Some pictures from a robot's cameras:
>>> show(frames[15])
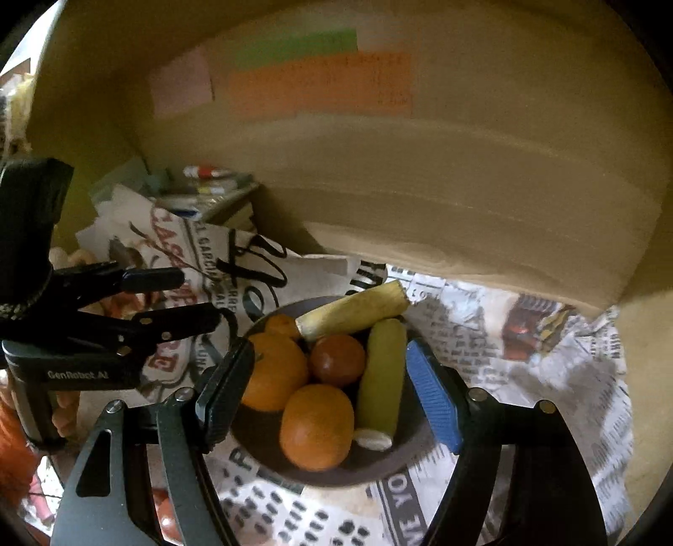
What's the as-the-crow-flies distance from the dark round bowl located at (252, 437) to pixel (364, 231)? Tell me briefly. Straight line: 9.6 inches.
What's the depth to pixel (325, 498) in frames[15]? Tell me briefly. Approximately 5.7 inches.
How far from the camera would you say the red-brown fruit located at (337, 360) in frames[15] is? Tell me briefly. 7.8 inches, roughly.
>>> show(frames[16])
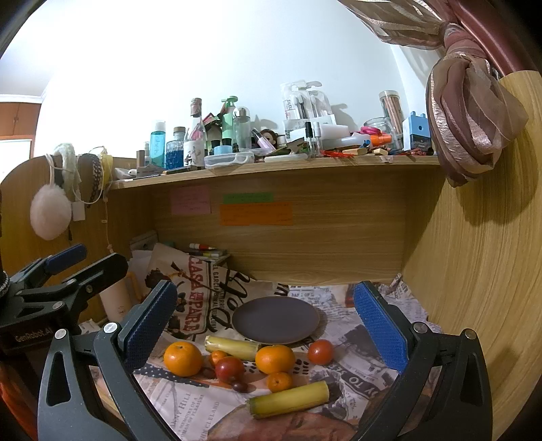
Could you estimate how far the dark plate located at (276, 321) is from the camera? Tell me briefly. 17.4 inches or so.
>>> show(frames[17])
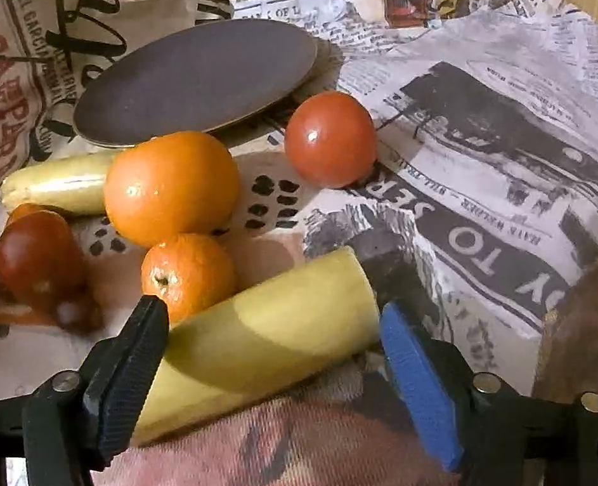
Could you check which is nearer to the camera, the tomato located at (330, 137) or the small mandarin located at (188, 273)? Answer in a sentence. The closer one is the small mandarin.
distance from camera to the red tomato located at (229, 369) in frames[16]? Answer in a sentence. It's roughly 10.1 inches from the lens.
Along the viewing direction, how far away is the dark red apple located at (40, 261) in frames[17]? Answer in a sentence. The dark red apple located at (40, 261) in frames[17] sits about 5.8 inches away.
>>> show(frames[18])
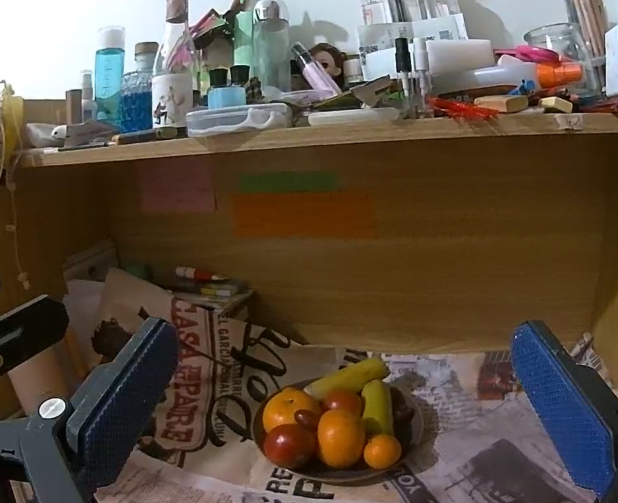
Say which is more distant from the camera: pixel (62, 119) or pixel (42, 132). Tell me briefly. Farther: pixel (62, 119)
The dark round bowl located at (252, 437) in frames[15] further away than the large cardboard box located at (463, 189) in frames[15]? nope
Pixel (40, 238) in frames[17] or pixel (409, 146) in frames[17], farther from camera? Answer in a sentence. Pixel (409, 146) in frames[17] is farther.
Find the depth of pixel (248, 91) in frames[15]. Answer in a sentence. It's 9.0 inches away.
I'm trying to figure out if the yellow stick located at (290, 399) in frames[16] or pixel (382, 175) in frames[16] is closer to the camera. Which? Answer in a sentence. The yellow stick located at (290, 399) in frames[16] is in front.
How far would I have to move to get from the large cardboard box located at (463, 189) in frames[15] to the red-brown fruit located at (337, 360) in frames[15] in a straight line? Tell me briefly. Around 7.7 inches, point to point.
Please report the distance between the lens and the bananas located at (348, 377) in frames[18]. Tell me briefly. Roughly 18.8 inches from the viewpoint.
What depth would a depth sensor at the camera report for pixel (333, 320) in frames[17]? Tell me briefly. Looks like 4.7 inches.
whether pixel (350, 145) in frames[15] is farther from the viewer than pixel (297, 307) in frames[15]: nope
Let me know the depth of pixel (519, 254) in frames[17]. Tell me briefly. Looks like 5.8 inches.
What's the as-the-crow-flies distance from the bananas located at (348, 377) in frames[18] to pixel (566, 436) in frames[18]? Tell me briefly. Around 16.9 inches, point to point.
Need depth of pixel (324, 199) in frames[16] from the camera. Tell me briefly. About 20.5 inches from the camera.
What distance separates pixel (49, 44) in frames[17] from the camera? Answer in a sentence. The camera is 11.1 inches from pixel (49, 44) in frames[17].
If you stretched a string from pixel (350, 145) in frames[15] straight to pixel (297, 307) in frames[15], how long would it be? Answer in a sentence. I'd say 7.0 inches.
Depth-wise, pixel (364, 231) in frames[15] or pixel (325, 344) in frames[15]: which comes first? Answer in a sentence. Pixel (325, 344) in frames[15] is nearer the lens.
